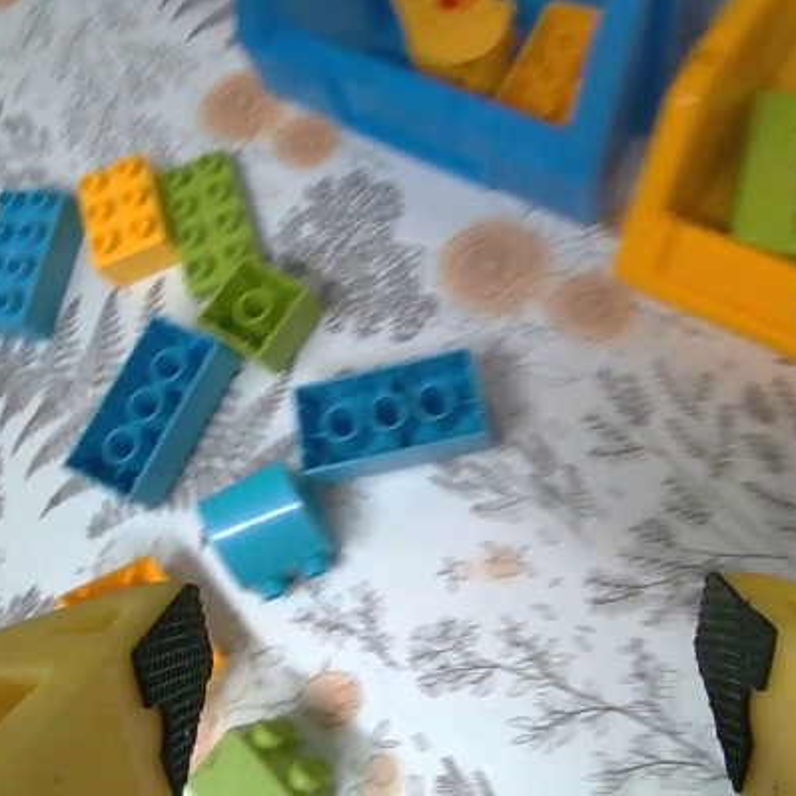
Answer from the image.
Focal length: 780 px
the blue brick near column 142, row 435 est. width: 3.7 centimeters
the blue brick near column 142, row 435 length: 6.3 centimeters
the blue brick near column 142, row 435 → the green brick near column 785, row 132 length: 24.8 centimeters
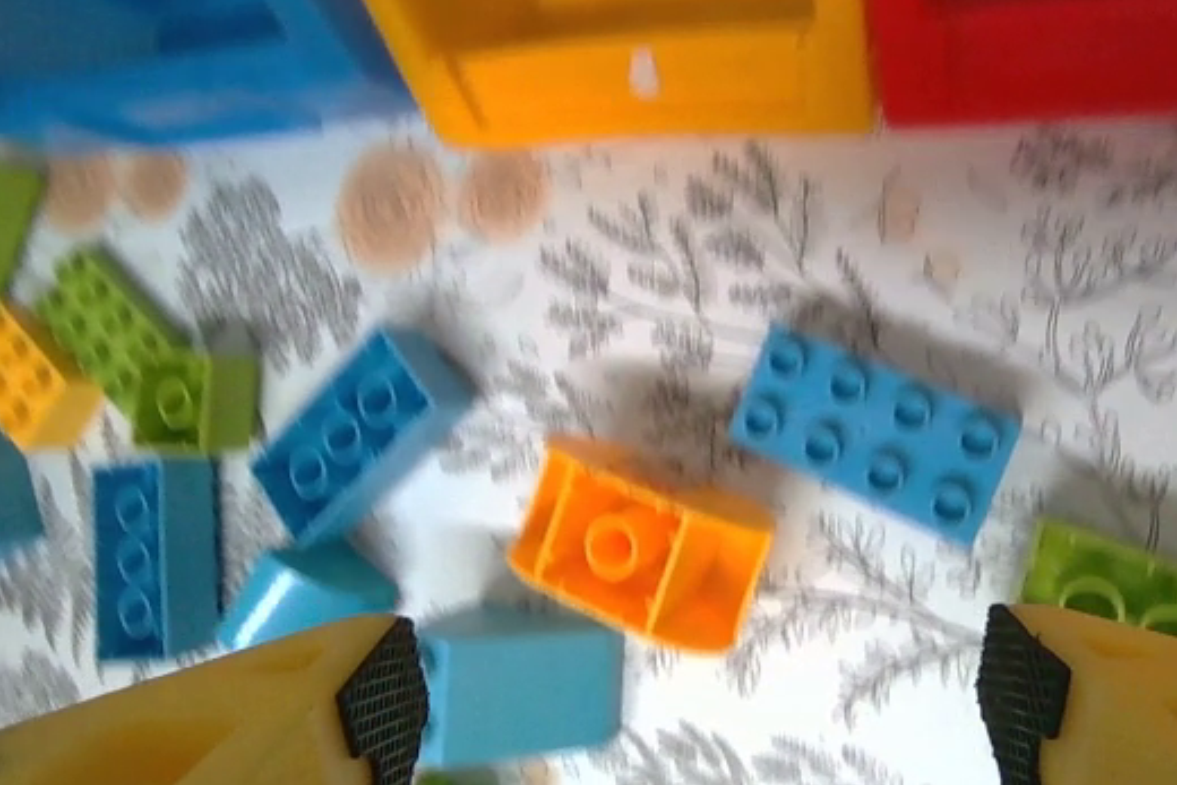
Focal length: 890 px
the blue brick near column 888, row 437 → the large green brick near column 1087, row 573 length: 5.1 centimeters
